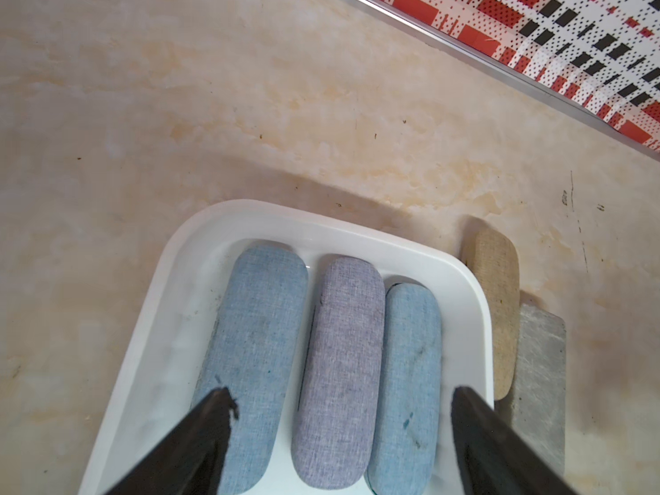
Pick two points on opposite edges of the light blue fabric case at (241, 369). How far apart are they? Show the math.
True size ~ 5.9 cm
Edge pixels: (205, 360), (288, 381)
Size in pixels = sqrt((288 - 205)**2 + (381 - 360)**2) = 86 px
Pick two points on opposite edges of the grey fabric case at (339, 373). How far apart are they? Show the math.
True size ~ 6.0 cm
Edge pixels: (305, 368), (379, 379)
Size in pixels = sqrt((379 - 305)**2 + (379 - 368)**2) = 75 px
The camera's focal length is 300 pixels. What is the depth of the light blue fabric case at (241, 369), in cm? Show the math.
Distance = focal length * true size / size in pixels = 300 * 5.9 / 86 = 20.6 cm
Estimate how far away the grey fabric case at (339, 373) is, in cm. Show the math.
Distance = focal length * true size / size in pixels = 300 * 6.0 / 75 = 24.0 cm
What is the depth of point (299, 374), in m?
0.238
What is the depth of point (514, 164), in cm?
41.2
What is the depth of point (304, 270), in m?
0.246
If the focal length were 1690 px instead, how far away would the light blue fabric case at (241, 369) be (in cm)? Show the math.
Distance = focal length * true size / size in pixels = 1690 * 5.9 / 86 = 115.9 cm
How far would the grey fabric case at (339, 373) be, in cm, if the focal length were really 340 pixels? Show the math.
Distance = focal length * true size / size in pixels = 340 * 6.0 / 75 = 27.2 cm
